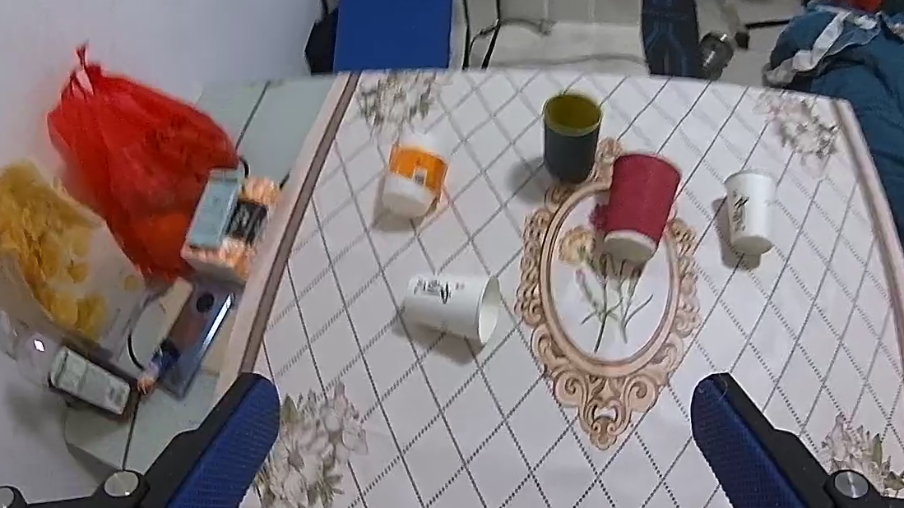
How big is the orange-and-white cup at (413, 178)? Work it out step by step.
True size ≈ 10.4 cm
Opposite edges: (404, 216), (425, 133)
Apparent size = √((425 - 404)² + (216 - 133)²) = 86 px
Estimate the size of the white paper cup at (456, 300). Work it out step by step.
True size ≈ 10.7 cm
Opposite edges: (406, 284), (498, 315)
Apparent size = √((498 - 406)² + (315 - 284)²) = 97 px
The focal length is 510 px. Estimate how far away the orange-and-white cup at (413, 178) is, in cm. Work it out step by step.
Depth = focal length · true size / apparent size = 510 · 10.4 / 86 = 61.7 cm
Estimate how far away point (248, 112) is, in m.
0.79
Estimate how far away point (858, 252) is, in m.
0.55
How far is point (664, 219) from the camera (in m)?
0.55
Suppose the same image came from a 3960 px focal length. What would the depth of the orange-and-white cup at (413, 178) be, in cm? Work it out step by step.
Depth = focal length · true size / apparent size = 3960 · 10.4 / 86 = 478.9 cm
